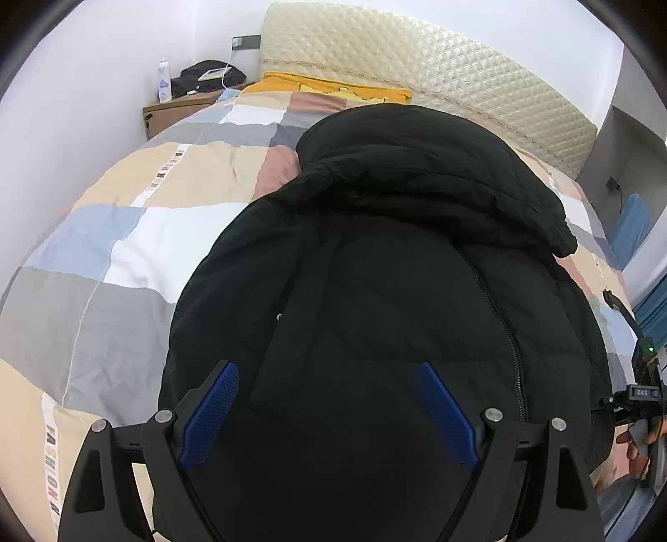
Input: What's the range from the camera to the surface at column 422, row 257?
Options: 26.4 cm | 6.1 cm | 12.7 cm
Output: 26.4 cm
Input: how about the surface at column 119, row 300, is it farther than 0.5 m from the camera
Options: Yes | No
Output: No
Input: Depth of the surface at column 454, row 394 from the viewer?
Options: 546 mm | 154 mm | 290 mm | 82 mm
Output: 82 mm
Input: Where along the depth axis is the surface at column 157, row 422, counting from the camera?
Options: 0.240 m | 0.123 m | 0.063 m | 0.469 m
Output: 0.063 m
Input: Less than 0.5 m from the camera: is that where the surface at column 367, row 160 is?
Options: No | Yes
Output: Yes
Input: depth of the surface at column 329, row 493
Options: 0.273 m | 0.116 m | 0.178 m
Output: 0.116 m
